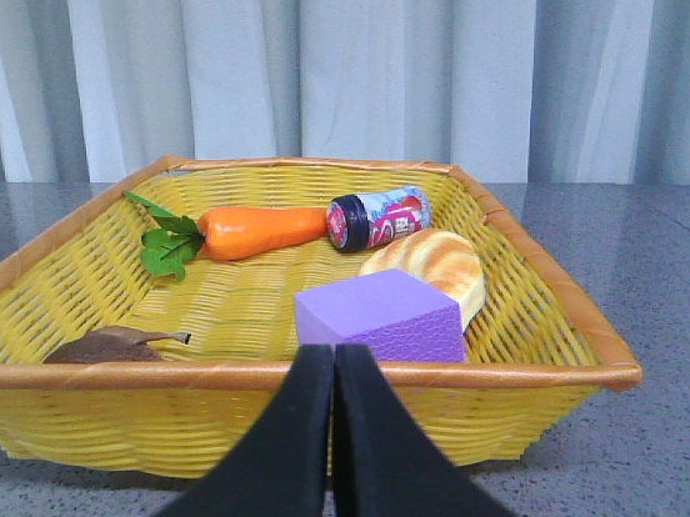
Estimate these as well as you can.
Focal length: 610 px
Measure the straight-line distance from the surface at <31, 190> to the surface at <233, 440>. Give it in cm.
roughly 55.5 cm
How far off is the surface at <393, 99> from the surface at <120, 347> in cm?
roughly 48.0 cm
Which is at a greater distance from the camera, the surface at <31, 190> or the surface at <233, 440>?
the surface at <31, 190>
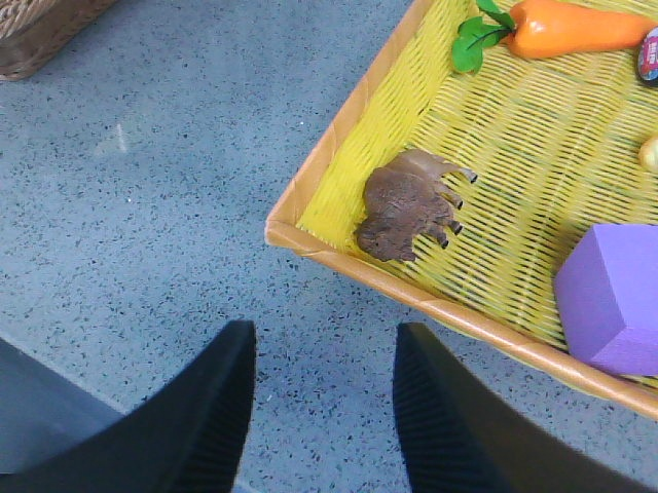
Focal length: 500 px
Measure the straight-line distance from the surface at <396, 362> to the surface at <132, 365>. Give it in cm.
roughly 21.5 cm
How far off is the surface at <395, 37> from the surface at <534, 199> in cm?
roughly 14.0 cm
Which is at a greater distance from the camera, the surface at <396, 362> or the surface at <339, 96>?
the surface at <339, 96>
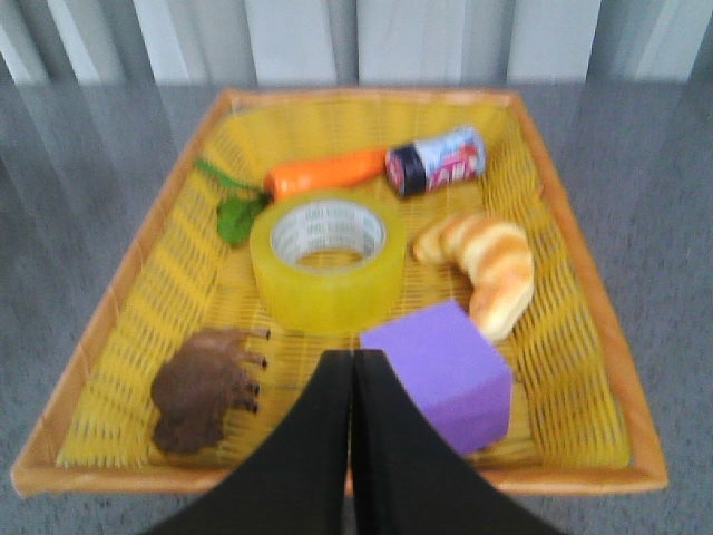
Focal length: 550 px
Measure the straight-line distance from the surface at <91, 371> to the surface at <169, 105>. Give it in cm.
roughly 41.7 cm
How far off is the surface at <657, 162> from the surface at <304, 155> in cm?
roughly 33.7 cm
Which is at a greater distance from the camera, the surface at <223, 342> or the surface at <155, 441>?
the surface at <223, 342>
